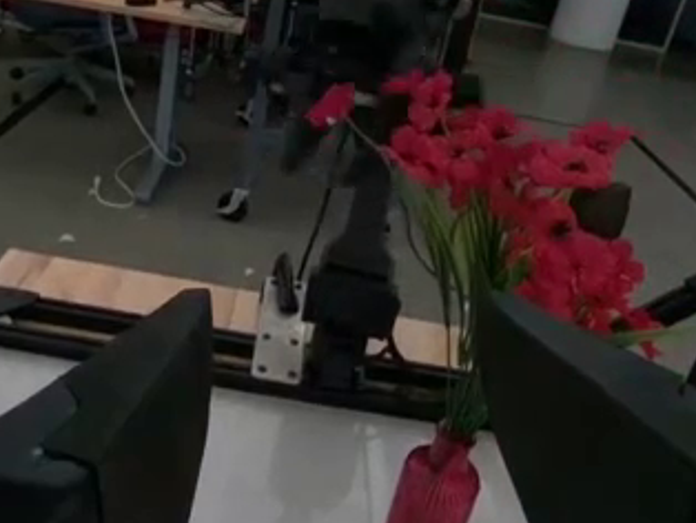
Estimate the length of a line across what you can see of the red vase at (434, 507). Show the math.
True size: about 5.6 cm
Edges: (396, 495), (468, 519)
Apparent size = sqrt((468 - 396)^2 + (519 - 495)^2) = 76 px
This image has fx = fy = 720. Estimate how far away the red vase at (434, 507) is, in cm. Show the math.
Depth = focal length * true size / apparent size = 720 * 5.6 / 76 = 53.1 cm
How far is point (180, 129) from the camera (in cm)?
374.5
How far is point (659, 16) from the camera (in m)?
6.161
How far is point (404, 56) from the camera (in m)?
0.524
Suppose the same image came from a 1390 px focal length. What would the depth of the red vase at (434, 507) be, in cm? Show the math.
Depth = focal length * true size / apparent size = 1390 * 5.6 / 76 = 102.4 cm
